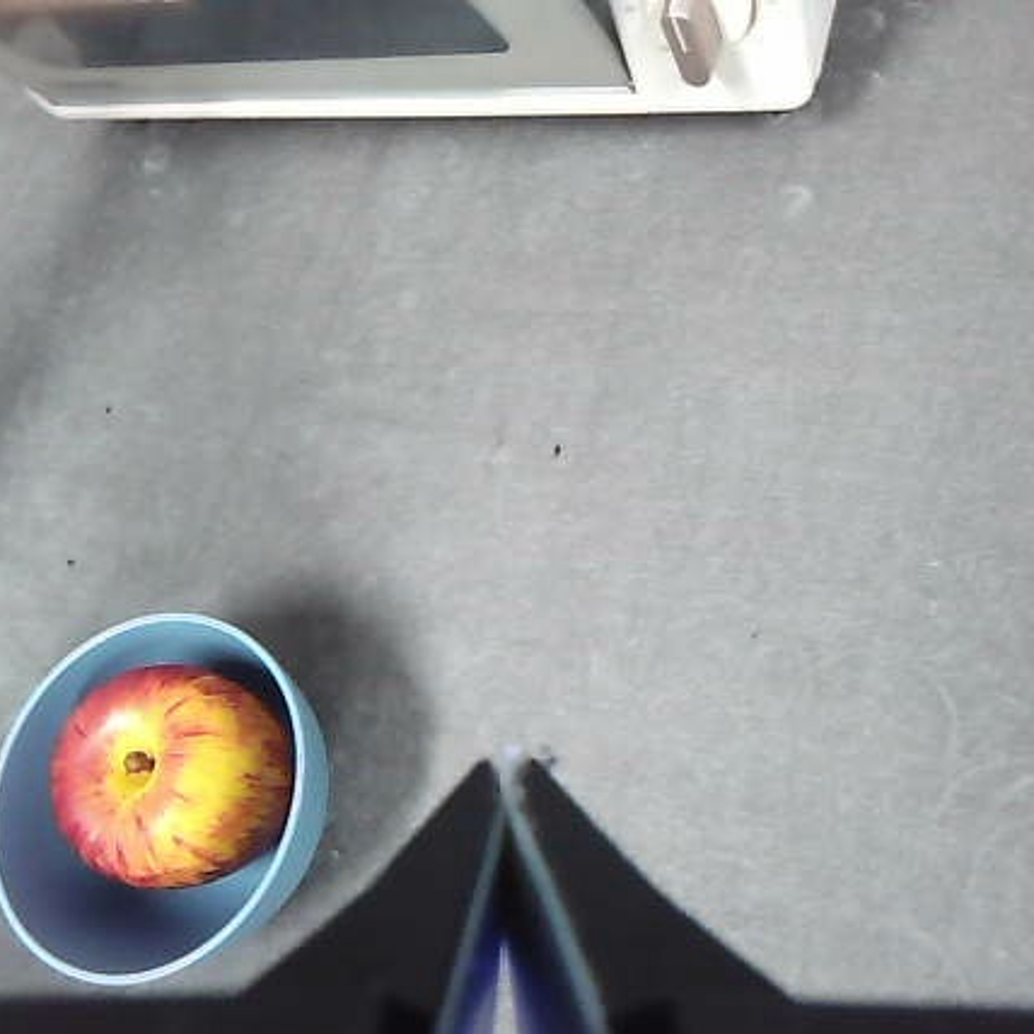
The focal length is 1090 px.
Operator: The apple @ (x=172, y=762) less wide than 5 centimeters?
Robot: No
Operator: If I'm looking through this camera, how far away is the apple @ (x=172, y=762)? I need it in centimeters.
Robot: 35.3 centimeters
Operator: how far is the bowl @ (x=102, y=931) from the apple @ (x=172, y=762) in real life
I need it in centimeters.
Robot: 7.1 centimeters
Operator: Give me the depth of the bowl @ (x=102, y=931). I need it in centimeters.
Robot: 37.3 centimeters
